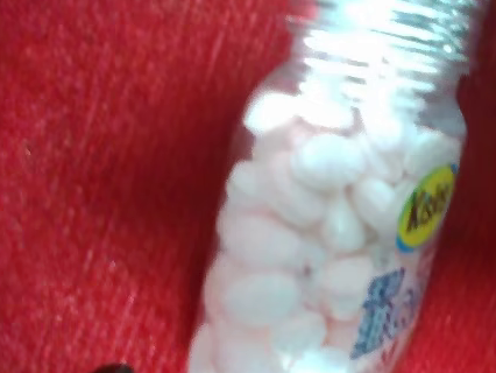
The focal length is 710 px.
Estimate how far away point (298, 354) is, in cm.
11.3
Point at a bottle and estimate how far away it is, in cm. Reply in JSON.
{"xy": [347, 141], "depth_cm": 11.4}
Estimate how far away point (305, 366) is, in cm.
11.2
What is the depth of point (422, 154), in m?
0.11
